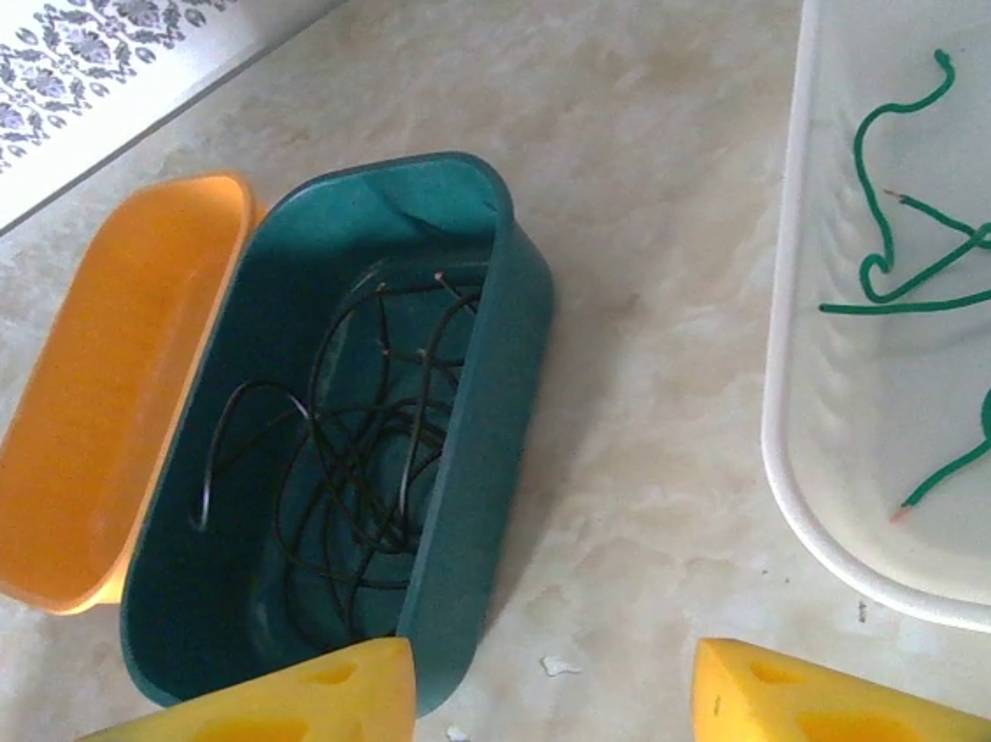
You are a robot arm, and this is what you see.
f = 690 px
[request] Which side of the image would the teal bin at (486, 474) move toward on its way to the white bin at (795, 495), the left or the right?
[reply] Right
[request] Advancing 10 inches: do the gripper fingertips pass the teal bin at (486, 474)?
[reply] Yes
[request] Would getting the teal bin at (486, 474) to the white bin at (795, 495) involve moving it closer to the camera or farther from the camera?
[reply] Closer
